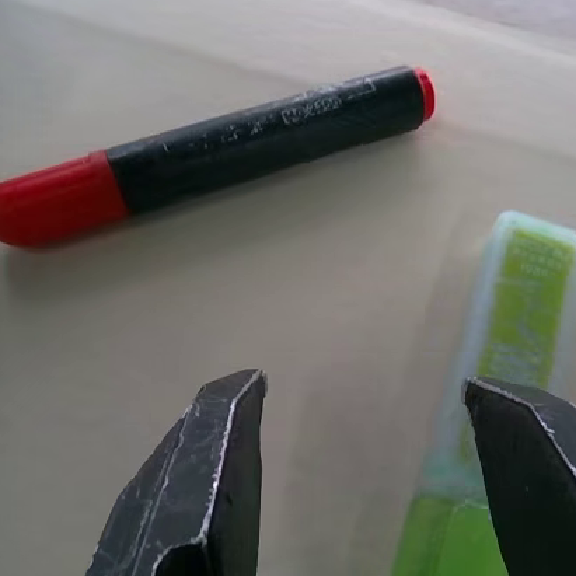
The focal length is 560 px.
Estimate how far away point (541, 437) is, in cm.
7.3
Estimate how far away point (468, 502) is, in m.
0.107
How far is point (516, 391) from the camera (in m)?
0.087
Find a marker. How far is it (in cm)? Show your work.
Location: (45, 206)
Opposite edges: (198, 123), (218, 187)
Span in pixels = √((218 - 198)² + (187 - 123)²) = 67 px
True span ≈ 1.7 cm
Distance = focal length · true span / span in pixels = 560 · 1.7 / 67 = 14.2 cm
